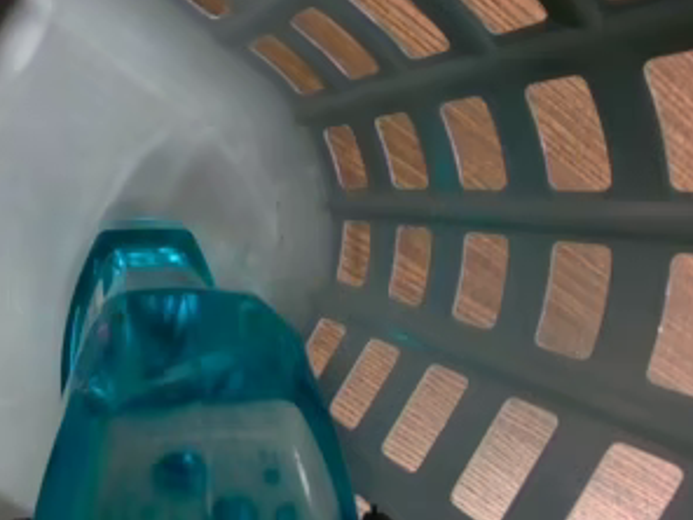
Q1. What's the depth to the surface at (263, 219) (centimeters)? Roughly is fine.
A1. Somewhere near 21 centimeters.

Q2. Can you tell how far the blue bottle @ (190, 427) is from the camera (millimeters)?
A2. Maybe 79 millimeters.

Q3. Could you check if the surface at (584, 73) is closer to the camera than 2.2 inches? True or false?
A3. False.

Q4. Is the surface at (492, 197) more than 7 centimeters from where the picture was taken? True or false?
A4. True.

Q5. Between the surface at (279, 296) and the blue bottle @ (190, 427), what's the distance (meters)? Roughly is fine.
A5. 0.13 meters or so.

